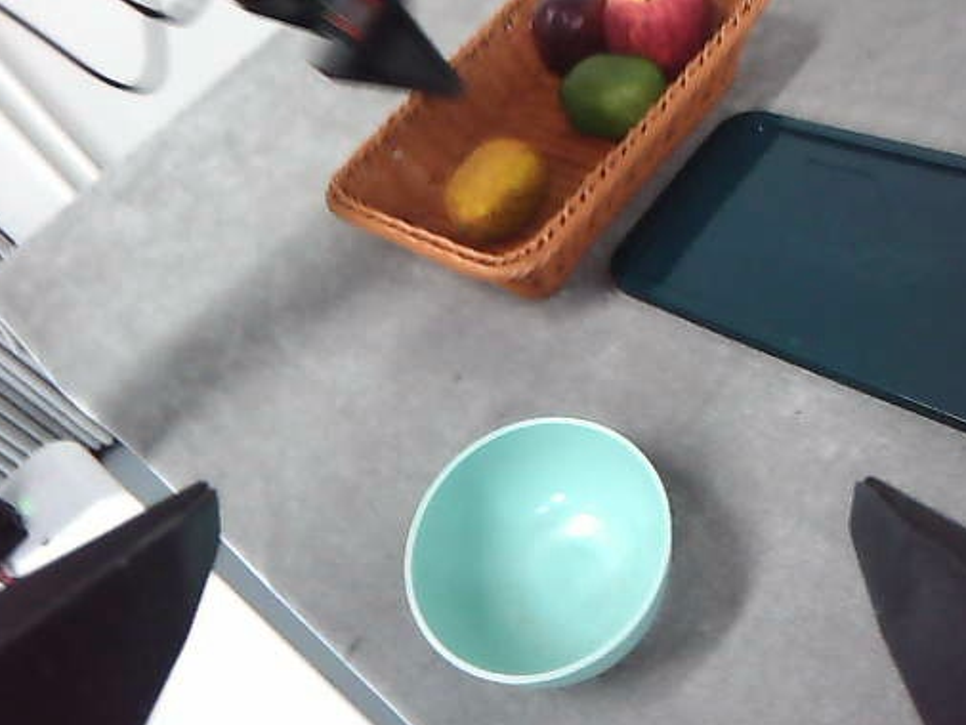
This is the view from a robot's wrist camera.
If an object sitting exactly at the photo's centre swapped places with the dark teal plate at (953, 285), which way would that object move, left or right? right
Which half of the frame is the worse place to drop a tool that must not touch the dark teal plate at (953, 285), left or right? right
